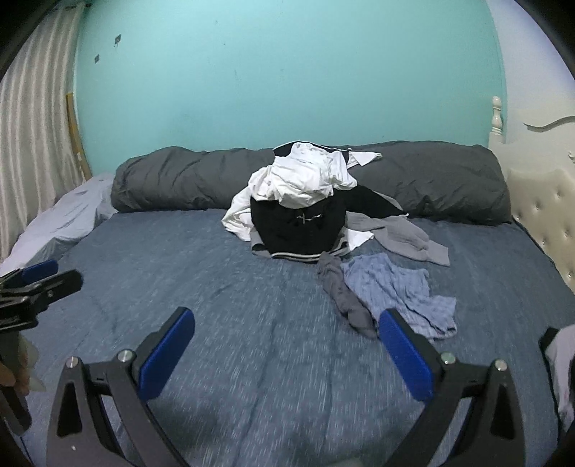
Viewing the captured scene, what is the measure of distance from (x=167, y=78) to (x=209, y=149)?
1.780 ft

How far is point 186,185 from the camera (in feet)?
2.629

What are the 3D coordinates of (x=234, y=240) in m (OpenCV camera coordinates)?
(-0.157, -0.012, 0.657)

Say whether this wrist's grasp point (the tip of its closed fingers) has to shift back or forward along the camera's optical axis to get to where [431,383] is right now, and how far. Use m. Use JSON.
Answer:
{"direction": "back", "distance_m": 0.075}

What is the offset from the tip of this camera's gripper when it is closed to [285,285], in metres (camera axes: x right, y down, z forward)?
(-0.003, 0.056, 0.364)

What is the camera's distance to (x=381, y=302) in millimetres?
373

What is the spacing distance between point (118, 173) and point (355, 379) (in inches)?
47.88

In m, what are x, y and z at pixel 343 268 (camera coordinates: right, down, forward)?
(0.133, 0.054, 0.501)

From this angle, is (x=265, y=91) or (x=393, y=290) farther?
(x=265, y=91)

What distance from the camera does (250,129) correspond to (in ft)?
3.123

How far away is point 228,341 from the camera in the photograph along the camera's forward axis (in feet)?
1.222

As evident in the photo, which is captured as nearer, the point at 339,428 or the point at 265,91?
the point at 339,428

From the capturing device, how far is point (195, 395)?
0.910ft

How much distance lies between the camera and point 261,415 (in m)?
0.257

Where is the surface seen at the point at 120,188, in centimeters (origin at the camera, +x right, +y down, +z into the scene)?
(-80.0, -27.4, 82.0)

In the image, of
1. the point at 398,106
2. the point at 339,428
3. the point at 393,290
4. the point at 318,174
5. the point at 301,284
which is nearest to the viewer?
the point at 339,428

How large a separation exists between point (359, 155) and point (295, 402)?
2.518 feet

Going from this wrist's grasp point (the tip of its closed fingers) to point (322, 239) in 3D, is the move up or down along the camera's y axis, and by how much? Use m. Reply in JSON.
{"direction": "up", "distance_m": 0.049}

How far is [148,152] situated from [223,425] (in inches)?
56.09

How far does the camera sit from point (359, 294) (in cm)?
40.5

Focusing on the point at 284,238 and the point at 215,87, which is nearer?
the point at 284,238

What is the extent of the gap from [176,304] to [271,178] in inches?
15.86

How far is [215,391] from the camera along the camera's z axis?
0.944 feet

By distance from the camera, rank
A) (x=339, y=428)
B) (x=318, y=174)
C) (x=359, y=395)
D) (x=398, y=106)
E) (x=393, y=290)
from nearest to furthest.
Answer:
(x=339, y=428), (x=359, y=395), (x=393, y=290), (x=318, y=174), (x=398, y=106)

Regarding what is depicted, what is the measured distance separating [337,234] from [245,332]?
1.074 ft

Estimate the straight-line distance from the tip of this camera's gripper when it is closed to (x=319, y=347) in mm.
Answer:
274

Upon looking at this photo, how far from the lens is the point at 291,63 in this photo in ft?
2.433
